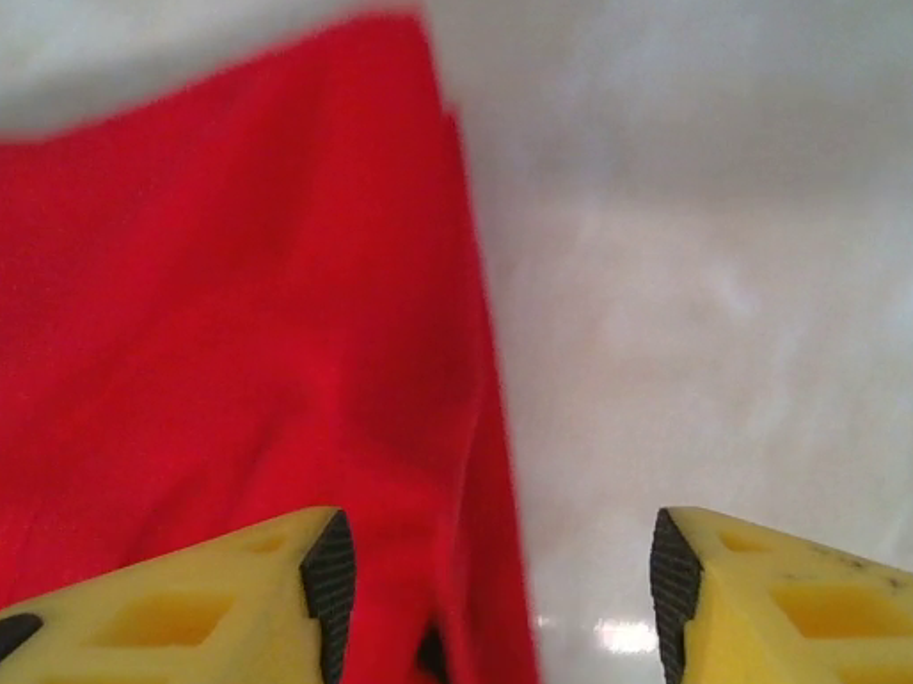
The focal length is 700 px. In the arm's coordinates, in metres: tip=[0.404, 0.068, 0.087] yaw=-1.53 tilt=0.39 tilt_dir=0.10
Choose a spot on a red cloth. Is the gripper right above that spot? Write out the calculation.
Red cloth: at (198, 377)
Spot straight below the gripper: (508, 403)
Gap right in the picture ≈ -0.073 m
Gap up in the picture ≈ 0.008 m
Picture right, in the arm's axes = (cos(yaw), sin(yaw)) = (cos(-1.53), sin(-1.53)) = (0.041, -0.999)
Picture up, in the arm's axes = (-sin(yaw), cos(yaw)) = (0.999, 0.041)
Move = gap right · picture right + gap up · picture up = -0.073 · (0.041, -0.999) + 0.008 · (0.999, 0.041) = (0.005, 0.073) m
Target = tip + move = (0.404, 0.068) + (0.005, 0.073) = (0.409, 0.141) m
Length of the move = √(0.005² + 0.073²) = 0.073 m
Lined up (within 0.02 m)? 0.073 ≥ 0.02, so no
